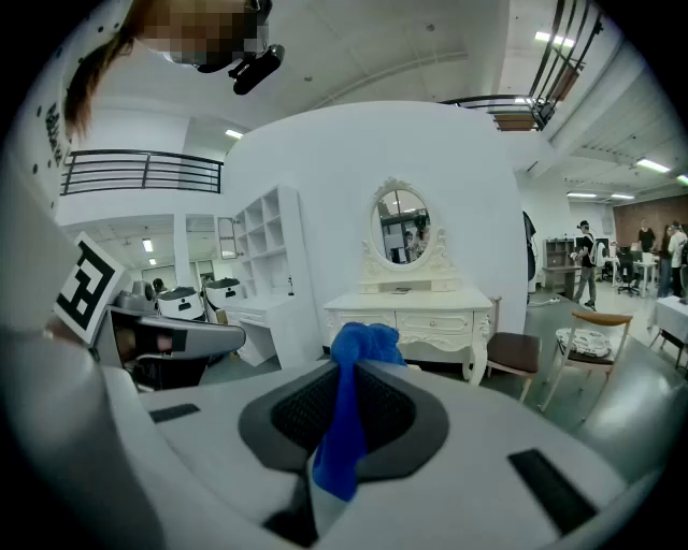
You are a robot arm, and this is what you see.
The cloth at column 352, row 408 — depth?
About 96 mm.

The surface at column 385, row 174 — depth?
About 1107 mm.

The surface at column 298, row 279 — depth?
About 1540 mm.

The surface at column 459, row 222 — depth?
About 926 mm.

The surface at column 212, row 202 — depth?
About 2458 mm.

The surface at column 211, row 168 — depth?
About 2425 mm.

